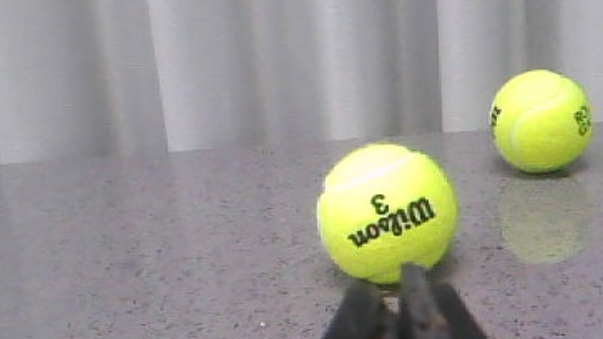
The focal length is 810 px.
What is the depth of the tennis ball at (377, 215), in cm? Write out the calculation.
Physical span ~ 6.8 cm
Edge pixels: (323, 242), (450, 181)
Apparent span = sqrt((450 - 323)**2 + (242 - 181)**2) = 141 px
Distance = focal length * physical span / apparent span = 810 * 6.8 / 141 = 39.1 cm
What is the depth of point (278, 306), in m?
0.389
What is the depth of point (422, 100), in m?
0.686
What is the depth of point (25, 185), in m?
0.621
